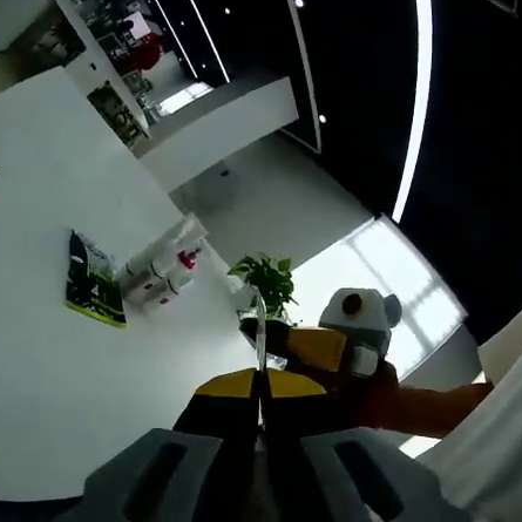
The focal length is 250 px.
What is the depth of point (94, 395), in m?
0.199
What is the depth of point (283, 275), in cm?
136.4
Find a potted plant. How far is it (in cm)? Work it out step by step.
Pixel: (263, 272)
Endpoints: (250, 256), (291, 302)
Size in the image = sqrt((291 - 250)^2 + (302 - 256)^2) = 62 px
Physical size: about 34.5 cm
Distance from the camera = focal length * physical size / size in the image = 250 * 34.5 / 62 = 139.1 cm
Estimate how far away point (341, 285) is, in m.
2.681
